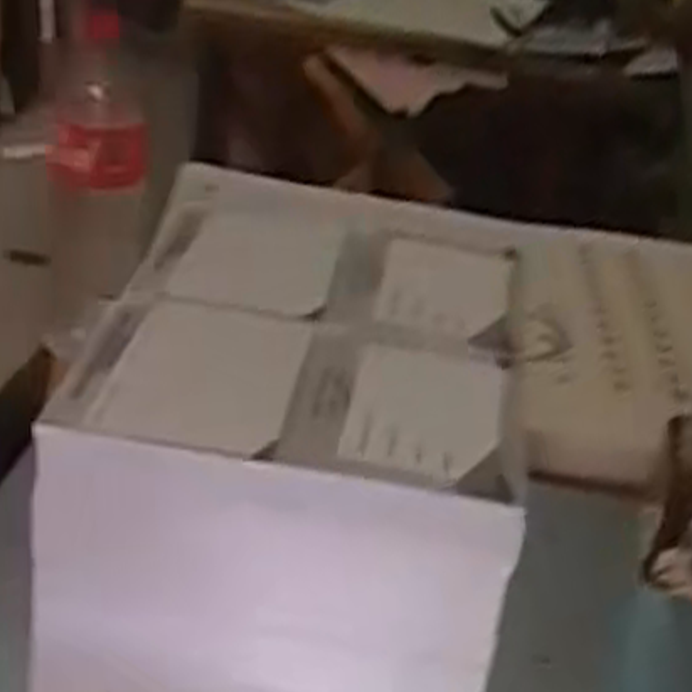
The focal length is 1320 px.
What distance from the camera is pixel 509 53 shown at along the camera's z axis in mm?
2382

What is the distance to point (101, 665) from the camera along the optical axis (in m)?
0.611

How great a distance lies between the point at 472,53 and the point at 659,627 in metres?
1.704

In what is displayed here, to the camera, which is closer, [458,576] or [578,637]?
[458,576]

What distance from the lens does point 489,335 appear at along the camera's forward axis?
719mm

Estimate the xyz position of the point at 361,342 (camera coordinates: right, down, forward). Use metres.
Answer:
(0.008, -0.001, 0.693)

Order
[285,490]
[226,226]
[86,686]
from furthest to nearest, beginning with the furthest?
[226,226] > [86,686] > [285,490]

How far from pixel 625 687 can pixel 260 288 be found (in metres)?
0.312

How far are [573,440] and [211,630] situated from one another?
411mm

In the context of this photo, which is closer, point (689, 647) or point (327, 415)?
point (327, 415)

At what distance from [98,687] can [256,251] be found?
24.7 cm

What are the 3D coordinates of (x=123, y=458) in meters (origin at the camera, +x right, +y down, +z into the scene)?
(-0.095, 0.048, 0.559)

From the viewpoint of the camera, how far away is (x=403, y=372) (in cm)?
66.7

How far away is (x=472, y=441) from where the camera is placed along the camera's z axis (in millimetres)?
599

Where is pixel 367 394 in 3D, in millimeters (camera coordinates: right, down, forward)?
(11, 24, 647)

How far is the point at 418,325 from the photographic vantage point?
72.7 centimetres

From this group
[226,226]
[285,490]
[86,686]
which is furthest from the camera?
[226,226]

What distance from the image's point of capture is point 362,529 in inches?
21.87

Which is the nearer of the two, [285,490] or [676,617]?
[285,490]

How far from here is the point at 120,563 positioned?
57.7 centimetres

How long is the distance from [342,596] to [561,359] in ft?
1.684

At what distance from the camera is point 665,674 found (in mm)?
751

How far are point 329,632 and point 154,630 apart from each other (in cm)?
8.1
